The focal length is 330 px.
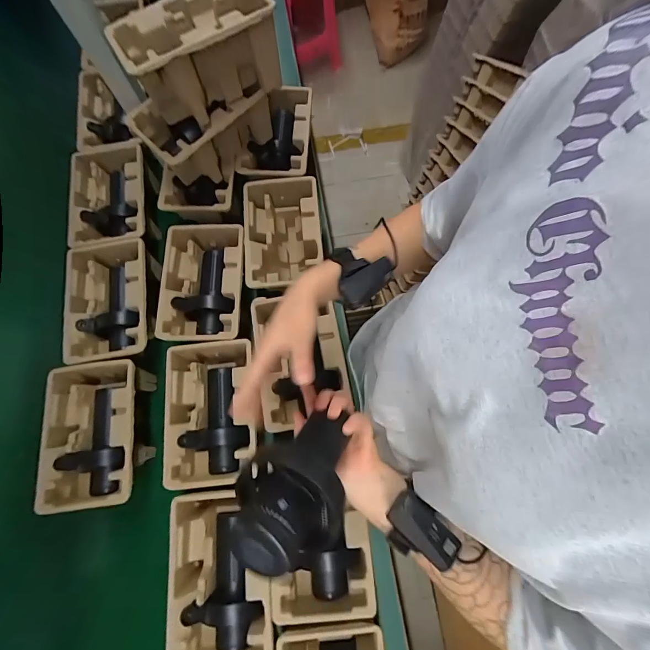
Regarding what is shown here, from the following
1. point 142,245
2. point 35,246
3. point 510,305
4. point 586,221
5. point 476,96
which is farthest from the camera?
point 35,246

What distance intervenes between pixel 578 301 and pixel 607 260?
0.075ft

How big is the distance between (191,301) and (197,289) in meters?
0.033

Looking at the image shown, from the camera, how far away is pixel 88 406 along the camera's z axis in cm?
57.7

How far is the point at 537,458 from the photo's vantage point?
0.189 m

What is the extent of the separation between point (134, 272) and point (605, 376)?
0.662m

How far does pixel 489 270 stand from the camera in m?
0.224

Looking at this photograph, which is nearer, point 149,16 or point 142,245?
point 149,16

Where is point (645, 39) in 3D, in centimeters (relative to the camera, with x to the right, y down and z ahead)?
(16.0, -14.3, 16.3)

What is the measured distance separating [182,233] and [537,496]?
0.641m

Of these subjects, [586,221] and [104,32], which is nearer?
[586,221]

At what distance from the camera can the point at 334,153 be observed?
63.13 inches

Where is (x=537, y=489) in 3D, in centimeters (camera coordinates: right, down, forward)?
(12.2, 9.4, 18.6)

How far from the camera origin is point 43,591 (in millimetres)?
626

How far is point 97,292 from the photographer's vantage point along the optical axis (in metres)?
0.620

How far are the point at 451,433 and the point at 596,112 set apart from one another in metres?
0.219

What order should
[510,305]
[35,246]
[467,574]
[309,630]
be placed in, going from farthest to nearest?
[35,246] → [309,630] → [467,574] → [510,305]

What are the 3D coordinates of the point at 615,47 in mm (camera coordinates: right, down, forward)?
(153, -147, 172)

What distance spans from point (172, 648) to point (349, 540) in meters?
0.275

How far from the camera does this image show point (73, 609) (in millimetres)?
626

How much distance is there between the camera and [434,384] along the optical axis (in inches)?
10.46

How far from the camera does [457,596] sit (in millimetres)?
316

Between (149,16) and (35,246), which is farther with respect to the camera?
(35,246)
